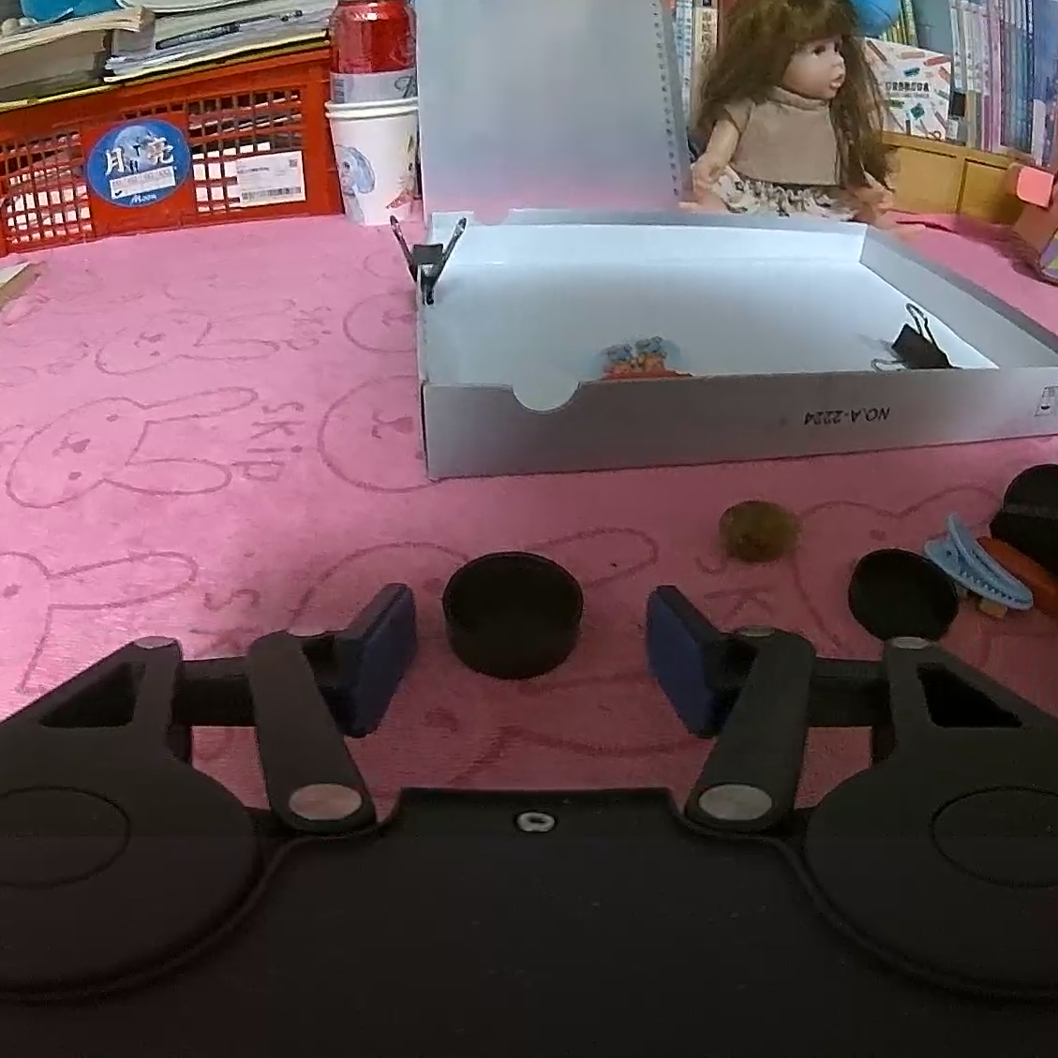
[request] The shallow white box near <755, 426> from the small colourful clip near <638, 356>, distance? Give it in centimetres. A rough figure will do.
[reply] 7 cm
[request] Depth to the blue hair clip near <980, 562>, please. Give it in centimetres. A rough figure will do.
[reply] 18 cm
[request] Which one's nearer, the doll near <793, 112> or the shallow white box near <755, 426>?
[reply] the shallow white box
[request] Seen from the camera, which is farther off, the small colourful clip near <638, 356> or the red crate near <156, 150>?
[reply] the red crate
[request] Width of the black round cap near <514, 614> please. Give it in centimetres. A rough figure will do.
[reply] 3 cm
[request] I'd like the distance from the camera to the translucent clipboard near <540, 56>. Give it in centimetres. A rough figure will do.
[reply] 52 cm
